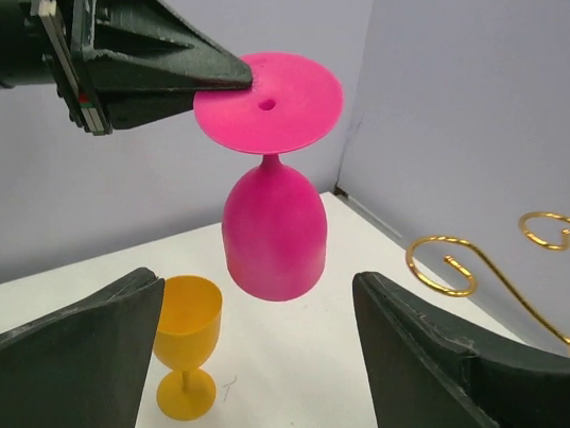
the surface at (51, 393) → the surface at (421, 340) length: 0.074 meters
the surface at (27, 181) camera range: 0.598 meters
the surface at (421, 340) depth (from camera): 0.092 meters
